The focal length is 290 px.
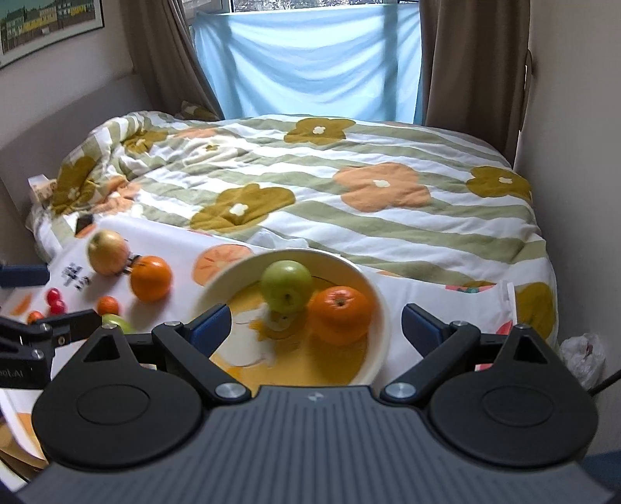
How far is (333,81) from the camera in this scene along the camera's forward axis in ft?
4.518

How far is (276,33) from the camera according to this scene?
1.264m

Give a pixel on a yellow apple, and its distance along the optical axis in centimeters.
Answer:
(108, 252), 34.0 centimeters

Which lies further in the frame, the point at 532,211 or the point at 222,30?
the point at 222,30

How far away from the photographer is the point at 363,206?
2.439ft

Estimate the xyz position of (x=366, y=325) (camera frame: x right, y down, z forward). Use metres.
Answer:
(0.048, 0.079, 0.252)

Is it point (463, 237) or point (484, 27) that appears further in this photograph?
point (484, 27)

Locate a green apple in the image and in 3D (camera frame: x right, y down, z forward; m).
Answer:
[286, 285], at (-0.026, 0.046, 0.275)

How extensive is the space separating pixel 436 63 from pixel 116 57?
179.0 cm

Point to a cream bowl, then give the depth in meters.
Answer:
[379,302], 0.267 meters

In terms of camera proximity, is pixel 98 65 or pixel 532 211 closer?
pixel 532 211

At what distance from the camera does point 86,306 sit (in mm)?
320

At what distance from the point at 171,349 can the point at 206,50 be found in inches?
73.60

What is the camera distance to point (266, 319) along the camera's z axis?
29.6 centimetres

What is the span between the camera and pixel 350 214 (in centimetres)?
72.2

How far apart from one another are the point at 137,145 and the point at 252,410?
143.1cm

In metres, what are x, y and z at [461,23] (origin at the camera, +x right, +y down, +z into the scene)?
(0.620, -0.902, 0.843)

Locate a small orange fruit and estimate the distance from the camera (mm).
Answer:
(108, 305), 289 mm

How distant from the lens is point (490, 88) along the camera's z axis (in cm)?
100.0

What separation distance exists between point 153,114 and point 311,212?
128.7 cm

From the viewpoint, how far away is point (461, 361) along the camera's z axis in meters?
0.070
